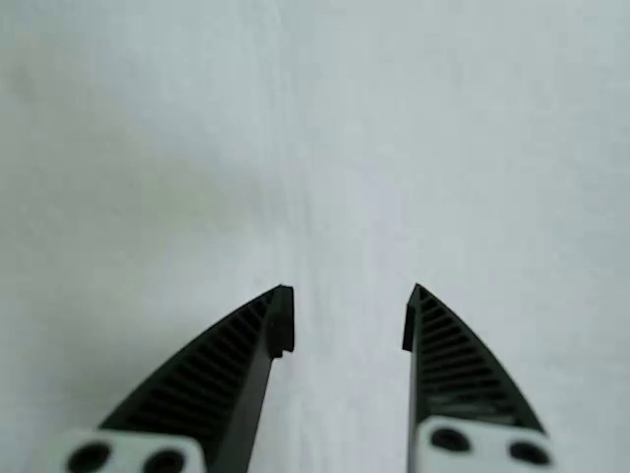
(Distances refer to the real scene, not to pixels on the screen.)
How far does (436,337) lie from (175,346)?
13.9cm

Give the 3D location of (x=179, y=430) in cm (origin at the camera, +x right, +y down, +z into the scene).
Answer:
(-2.4, 3.5, 8.0)

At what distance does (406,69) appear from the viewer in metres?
0.181

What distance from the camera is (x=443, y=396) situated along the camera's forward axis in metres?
0.088

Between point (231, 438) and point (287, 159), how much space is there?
128 mm

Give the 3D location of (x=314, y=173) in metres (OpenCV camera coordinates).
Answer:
(0.000, -0.027, 0.189)

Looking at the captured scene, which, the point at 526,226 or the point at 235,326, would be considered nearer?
the point at 235,326

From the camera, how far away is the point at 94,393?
0.701ft

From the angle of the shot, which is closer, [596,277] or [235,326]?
[235,326]

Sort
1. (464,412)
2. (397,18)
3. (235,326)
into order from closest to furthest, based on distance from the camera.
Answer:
(464,412), (235,326), (397,18)

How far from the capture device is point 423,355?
0.332 ft

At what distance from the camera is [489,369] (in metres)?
0.095

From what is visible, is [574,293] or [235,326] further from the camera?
[574,293]

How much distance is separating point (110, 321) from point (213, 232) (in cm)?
6.6

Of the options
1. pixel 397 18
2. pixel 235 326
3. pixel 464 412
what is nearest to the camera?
pixel 464 412

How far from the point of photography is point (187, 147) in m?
0.193

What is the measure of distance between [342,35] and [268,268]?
0.102 metres

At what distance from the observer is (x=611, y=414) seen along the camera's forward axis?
0.626ft

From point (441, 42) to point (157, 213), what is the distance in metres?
0.139

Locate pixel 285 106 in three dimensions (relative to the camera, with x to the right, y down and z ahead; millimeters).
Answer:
(-12, -55, 187)

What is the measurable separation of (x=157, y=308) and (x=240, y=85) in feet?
0.350

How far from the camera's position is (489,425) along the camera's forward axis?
7.9 cm

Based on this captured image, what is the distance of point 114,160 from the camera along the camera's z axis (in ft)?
0.647
